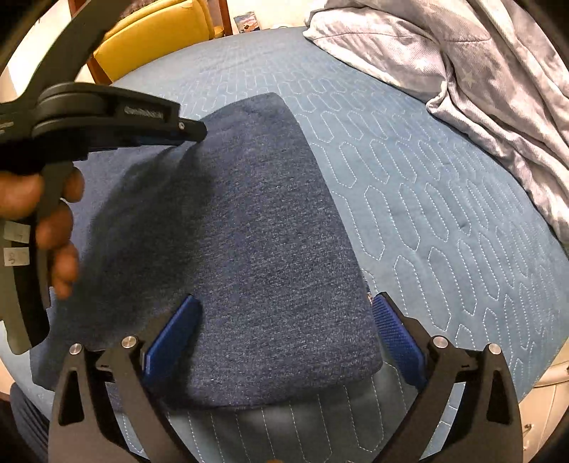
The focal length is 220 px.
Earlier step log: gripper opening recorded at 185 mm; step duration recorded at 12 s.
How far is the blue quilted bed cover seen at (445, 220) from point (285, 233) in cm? 14.6
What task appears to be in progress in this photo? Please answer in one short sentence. A hand-held gripper appears to be handling or folding a dark piece of fabric on a bed.
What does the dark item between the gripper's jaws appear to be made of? Woven or knitted fabric
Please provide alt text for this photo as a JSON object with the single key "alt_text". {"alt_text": "A hand-held gripper with blue-padded jaws positioned around a folded dark cloth on a quilted surface."}
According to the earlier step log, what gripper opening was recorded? 185 mm
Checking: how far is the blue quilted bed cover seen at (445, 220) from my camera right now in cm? 15.3
